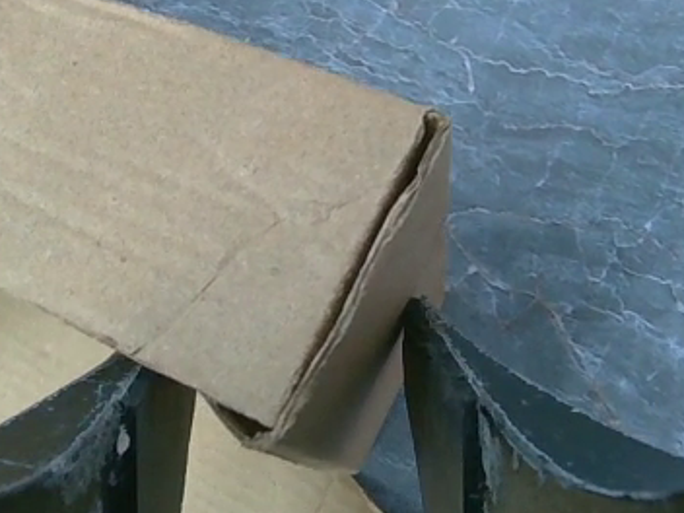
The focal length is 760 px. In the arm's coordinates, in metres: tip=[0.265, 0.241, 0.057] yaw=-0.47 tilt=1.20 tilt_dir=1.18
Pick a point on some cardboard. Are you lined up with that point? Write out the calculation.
Cardboard: pixel (224, 208)
Where the gripper would land if lowered straight down: (297, 323)
Error right in the picture ≈ -0.001 m
Error up in the picture ≈ 0.008 m
Picture right, in the arm's axes = (cos(yaw), sin(yaw)) = (cos(-0.47), sin(-0.47)) = (0.892, -0.453)
Picture up, in the arm's axes = (-sin(yaw), cos(yaw)) = (0.453, 0.892)
Move = error right · picture right + error up · picture up = -0.001 · (0.892, -0.453) + 0.008 · (0.453, 0.892) = (0.003, 0.008) m
New position = tip + move = (0.265, 0.241) + (0.003, 0.008) = (0.268, 0.249) m
Length of the move = √(0.003² + 0.008²) = 0.009 m
Lined up (within 0.02 m)? 0.009 < 0.02, so yes
